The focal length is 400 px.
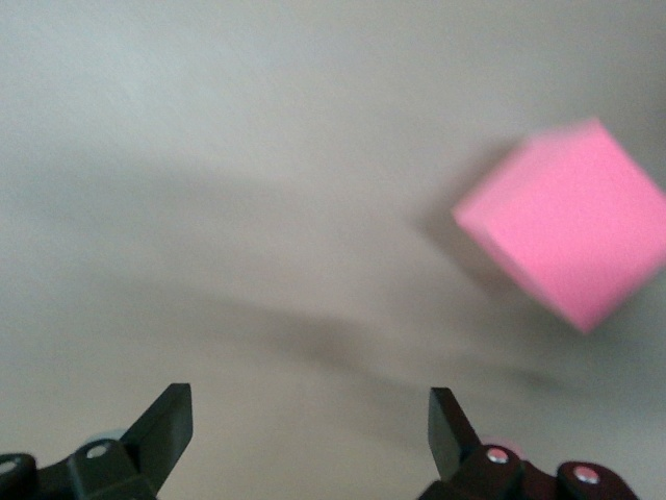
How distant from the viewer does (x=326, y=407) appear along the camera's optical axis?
247mm

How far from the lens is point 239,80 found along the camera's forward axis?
8.56 inches

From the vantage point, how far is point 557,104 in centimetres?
21.4

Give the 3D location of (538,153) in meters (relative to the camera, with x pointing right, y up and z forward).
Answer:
(0.096, 0.048, 0.190)

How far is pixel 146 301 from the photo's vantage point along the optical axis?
23.9 cm

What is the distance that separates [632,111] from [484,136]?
7.8 centimetres

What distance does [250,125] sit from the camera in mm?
221

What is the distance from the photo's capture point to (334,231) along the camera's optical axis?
0.752 feet

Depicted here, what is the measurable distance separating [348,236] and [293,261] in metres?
0.03

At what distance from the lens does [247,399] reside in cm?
24.7

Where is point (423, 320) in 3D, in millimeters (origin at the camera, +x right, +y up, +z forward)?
(51, -38, 236)

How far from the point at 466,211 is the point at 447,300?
53mm

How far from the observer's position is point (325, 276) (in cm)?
23.4

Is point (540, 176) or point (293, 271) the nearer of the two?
point (540, 176)

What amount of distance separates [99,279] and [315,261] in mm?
130

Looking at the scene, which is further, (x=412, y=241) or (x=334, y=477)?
(x=334, y=477)

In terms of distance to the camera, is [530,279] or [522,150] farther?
[522,150]
